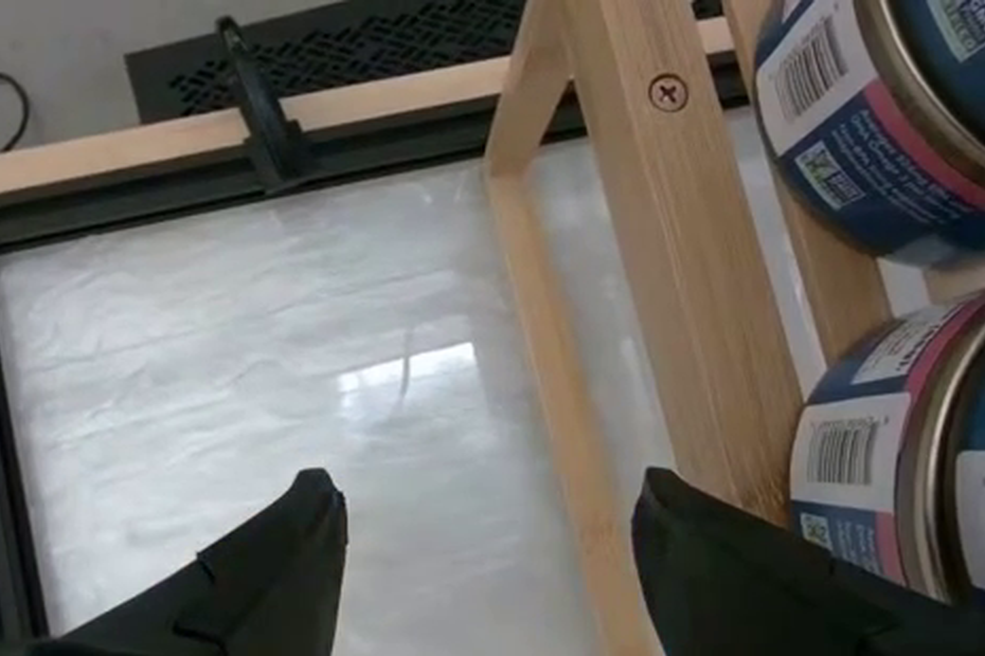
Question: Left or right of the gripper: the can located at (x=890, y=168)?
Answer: Right, I think.

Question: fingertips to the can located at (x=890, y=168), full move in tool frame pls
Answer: You'd move 71 millimeters to the right, 51 millimeters up and 28 millimeters forward.

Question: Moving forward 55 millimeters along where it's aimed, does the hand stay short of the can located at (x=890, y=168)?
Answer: No

